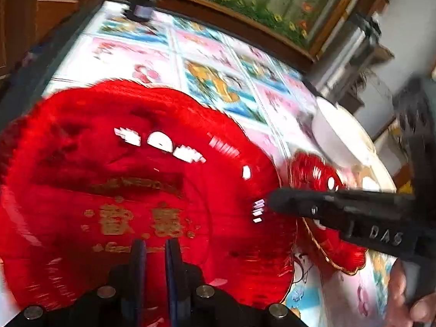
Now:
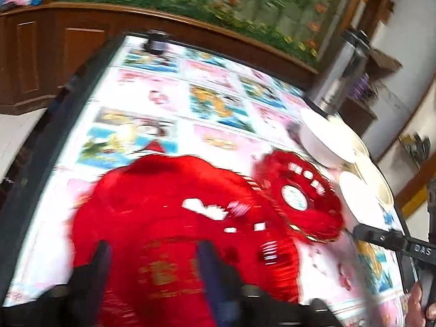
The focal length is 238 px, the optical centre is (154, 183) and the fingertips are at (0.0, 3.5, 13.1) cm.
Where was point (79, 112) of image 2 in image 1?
[44, 86]
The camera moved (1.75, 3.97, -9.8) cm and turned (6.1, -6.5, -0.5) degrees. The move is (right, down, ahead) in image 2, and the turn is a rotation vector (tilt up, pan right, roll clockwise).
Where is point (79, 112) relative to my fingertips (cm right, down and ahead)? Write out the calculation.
Match in image 1: (44, 86)
Lens distortion: too large to triangulate
Depth ≈ 33.0 cm
Right of the camera ≈ -11.1 cm
Down from the camera ≈ -10.6 cm
From the fingertips = (right, down, depth) - fingertips = (-11.1, -10.6, 33.0) - (0.0, 3.5, 13.1) = (-11.1, -14.1, 19.9) cm
Would closing now pinch that exact spot? no
